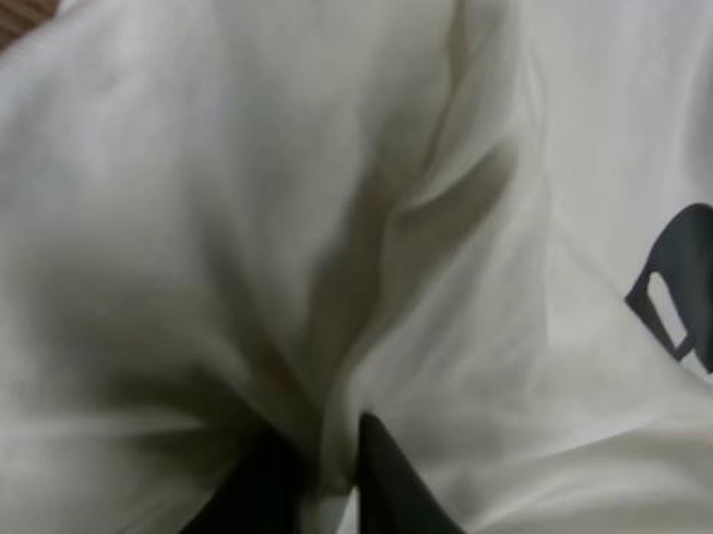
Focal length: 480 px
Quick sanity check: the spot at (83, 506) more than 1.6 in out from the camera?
yes
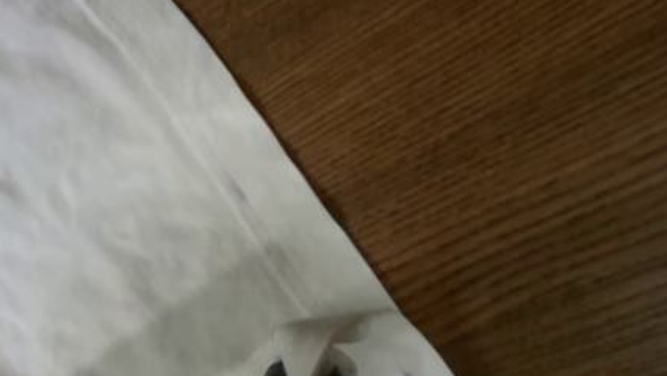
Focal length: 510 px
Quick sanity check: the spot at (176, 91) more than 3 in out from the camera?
yes
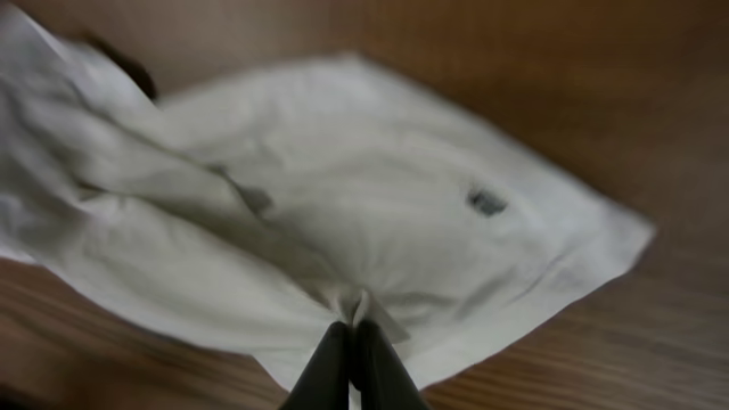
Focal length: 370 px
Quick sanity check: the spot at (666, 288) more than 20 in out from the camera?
no
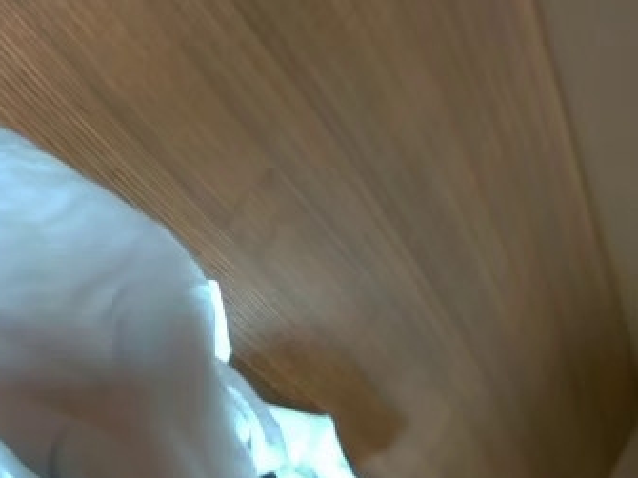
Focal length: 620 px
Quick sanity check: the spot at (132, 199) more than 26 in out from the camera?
no
